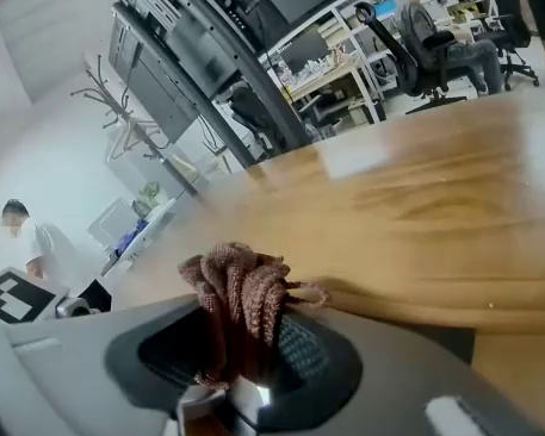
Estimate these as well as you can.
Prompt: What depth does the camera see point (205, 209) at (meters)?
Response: I'd say 0.516 m.

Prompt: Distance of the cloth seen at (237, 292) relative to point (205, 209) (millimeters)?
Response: 471 mm

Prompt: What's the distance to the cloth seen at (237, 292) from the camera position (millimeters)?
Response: That's 87 mm.

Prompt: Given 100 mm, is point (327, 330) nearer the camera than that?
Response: Yes.

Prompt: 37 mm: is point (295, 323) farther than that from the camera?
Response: Yes.

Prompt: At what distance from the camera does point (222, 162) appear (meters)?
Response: 1.995 m or so.

